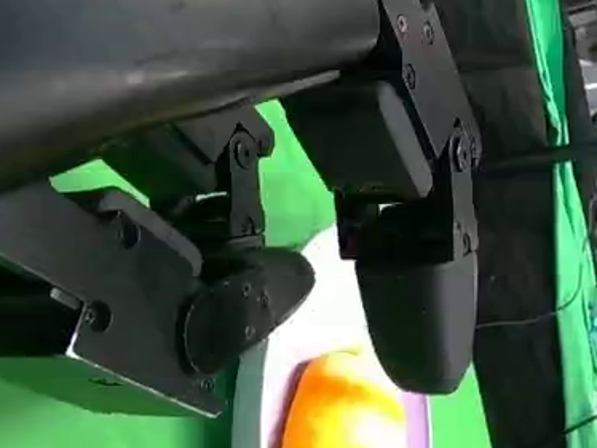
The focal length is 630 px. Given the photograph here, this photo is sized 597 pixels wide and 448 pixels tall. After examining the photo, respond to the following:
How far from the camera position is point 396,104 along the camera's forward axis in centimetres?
12.3

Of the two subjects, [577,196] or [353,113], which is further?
[577,196]

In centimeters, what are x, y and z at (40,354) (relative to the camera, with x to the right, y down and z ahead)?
(-3.3, 1.7, 8.7)

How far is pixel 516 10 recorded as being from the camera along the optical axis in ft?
2.668

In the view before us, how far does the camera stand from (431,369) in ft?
0.499

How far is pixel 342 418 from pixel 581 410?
0.763m

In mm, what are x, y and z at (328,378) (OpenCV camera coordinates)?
(13, 68, 275)

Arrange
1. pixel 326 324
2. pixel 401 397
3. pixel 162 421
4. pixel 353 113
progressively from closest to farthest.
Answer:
pixel 353 113, pixel 162 421, pixel 326 324, pixel 401 397

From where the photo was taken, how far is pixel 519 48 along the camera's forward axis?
2.685ft

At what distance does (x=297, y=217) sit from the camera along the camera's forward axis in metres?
0.322

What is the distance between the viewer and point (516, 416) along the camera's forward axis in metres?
0.922

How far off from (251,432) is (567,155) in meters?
0.716

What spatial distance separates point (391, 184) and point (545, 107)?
2.520 ft

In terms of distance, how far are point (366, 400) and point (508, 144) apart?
0.664m

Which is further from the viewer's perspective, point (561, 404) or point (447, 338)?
point (561, 404)

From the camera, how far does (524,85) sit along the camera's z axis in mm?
823

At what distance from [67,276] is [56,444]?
10.7cm

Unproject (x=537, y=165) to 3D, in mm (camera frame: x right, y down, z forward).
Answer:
(323, -81, 819)

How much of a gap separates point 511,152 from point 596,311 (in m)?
0.383

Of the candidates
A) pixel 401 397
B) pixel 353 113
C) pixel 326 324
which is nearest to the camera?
pixel 353 113

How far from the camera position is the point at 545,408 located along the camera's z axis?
0.899 meters

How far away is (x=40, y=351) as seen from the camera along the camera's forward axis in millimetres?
87

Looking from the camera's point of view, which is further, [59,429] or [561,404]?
[561,404]
